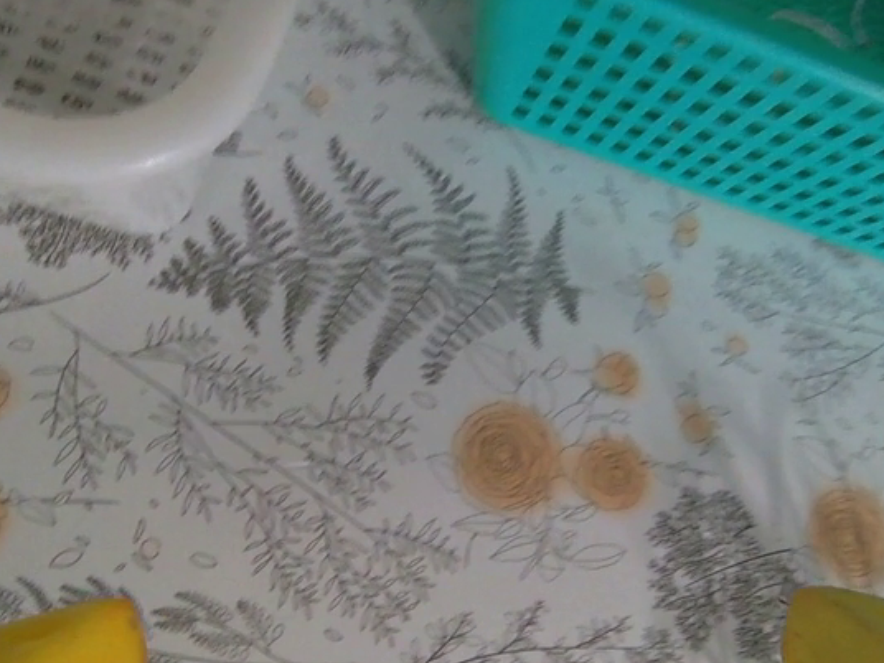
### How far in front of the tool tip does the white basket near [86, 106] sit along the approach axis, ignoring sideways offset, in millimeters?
177mm

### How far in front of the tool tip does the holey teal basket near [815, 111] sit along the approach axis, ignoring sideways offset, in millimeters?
150mm

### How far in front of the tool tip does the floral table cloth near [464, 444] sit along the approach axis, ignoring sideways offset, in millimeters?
130mm

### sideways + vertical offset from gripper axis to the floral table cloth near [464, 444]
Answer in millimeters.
3mm to the right, 46mm down

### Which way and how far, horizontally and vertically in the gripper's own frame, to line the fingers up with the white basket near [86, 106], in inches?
5.2in to the left, 2.5in up

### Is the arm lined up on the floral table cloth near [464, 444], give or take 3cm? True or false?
false

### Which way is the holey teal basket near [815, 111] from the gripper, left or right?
right

